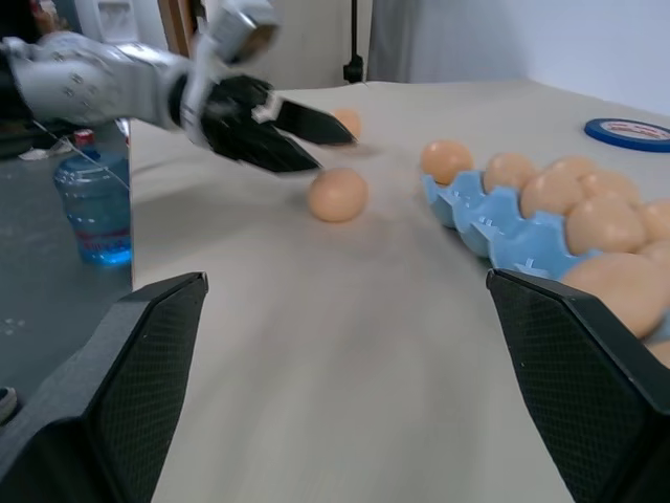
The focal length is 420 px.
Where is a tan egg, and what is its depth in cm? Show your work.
Location: (508, 170)
Edge pixels: (484, 173), (535, 170)
Size in the image = sqrt((535 - 484)**2 + (173 - 170)**2) = 51 px
Physical size ~ 3.7 cm
Depth = focal length * physical size / size in the image = 420 * 3.7 / 51 = 30.5 cm
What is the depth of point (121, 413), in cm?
6.1
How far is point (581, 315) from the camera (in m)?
0.071
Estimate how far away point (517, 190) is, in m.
0.299
